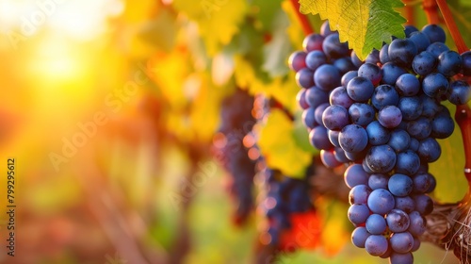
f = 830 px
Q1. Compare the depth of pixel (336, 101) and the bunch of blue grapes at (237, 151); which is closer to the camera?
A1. pixel (336, 101)

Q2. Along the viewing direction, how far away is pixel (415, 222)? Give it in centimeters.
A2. 58.5 cm

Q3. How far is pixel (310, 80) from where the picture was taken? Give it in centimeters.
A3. 63.9 cm

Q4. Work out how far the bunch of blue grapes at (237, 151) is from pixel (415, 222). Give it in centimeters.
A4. 38.7 cm

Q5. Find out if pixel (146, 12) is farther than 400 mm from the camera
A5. yes

